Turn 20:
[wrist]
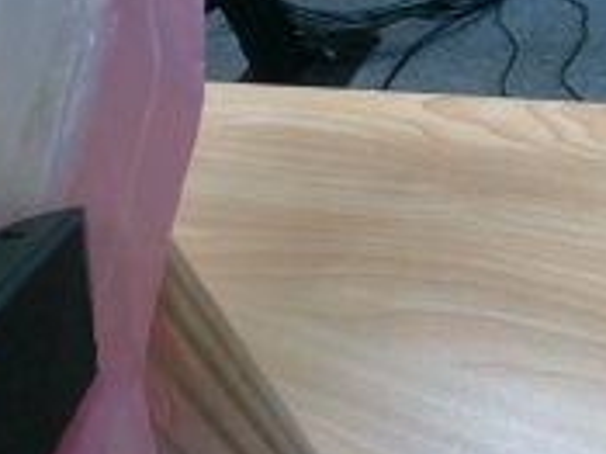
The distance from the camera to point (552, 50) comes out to 133.9 cm.
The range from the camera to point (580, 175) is 31.6 cm.
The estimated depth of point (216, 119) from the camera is 46.9 cm.
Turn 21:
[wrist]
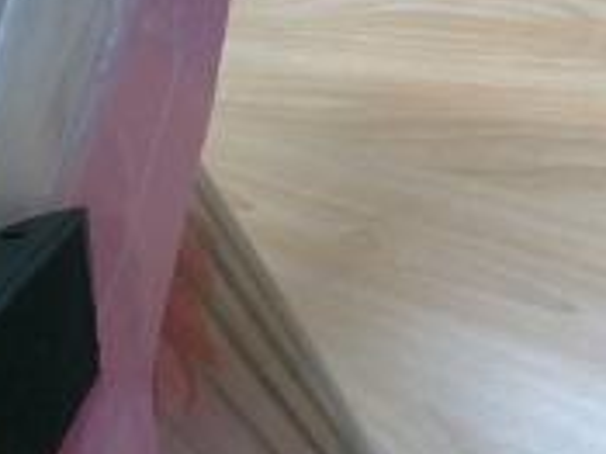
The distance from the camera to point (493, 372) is 26.7 cm.
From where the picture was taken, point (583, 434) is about 23.8 cm away.
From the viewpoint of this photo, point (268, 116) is 44.4 cm away.
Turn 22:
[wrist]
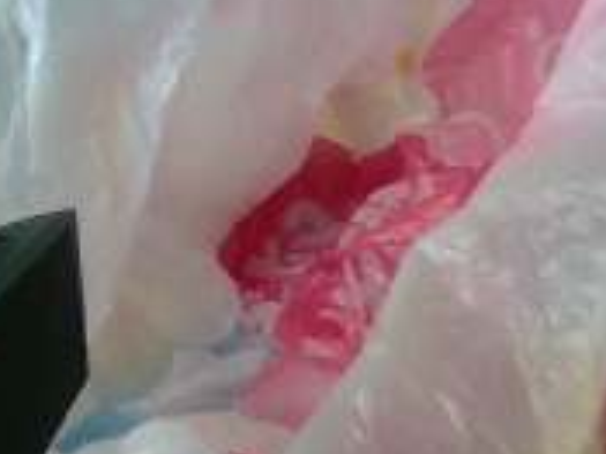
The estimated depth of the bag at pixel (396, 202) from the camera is 26.4 cm.
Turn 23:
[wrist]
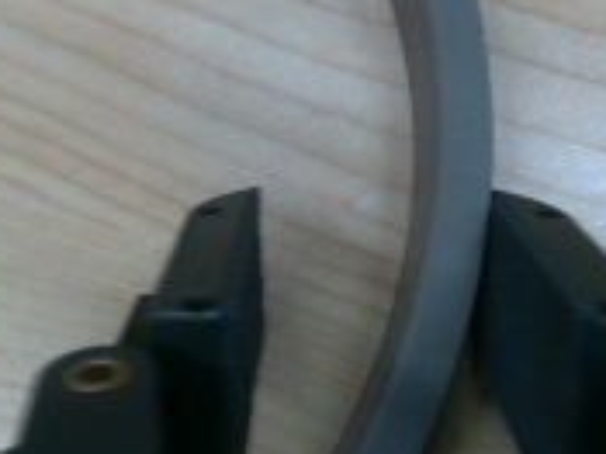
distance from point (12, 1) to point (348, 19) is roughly 5.6 cm
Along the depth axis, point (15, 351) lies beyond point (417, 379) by 2.5 cm.
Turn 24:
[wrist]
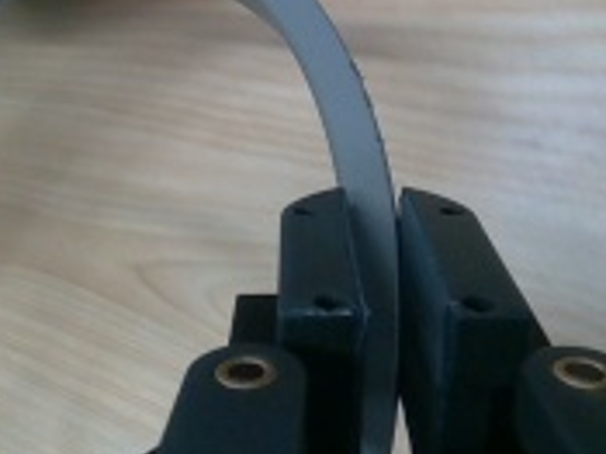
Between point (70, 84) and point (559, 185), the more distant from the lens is point (70, 84).
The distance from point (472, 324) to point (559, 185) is 12.1 cm.
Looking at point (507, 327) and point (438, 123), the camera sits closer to point (507, 327).
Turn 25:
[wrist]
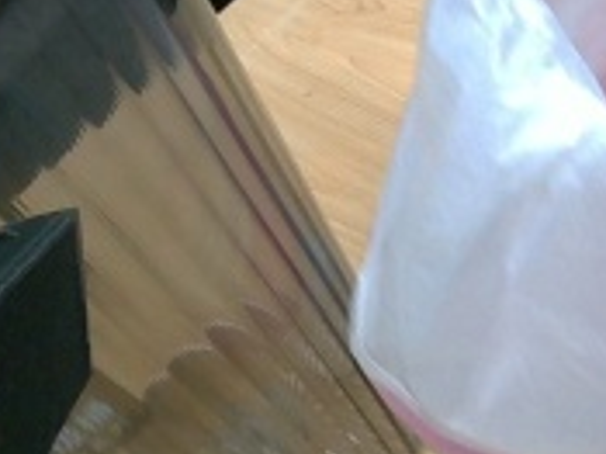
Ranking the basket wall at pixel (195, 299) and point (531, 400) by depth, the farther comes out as the basket wall at pixel (195, 299).
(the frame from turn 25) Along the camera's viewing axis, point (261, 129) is 20.7 cm out.
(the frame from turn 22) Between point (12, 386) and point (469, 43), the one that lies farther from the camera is point (469, 43).
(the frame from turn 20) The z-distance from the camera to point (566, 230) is 30.0 cm.
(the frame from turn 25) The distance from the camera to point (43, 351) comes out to 8.6 cm.
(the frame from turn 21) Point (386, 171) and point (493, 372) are 12.8 cm apart.
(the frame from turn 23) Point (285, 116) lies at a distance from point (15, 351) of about 5.4 cm.
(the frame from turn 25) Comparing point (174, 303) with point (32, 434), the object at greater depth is point (174, 303).
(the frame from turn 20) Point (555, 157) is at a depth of 32.8 cm.
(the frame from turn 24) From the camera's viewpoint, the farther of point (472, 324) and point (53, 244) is point (53, 244).
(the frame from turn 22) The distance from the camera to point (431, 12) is 23.7 cm.
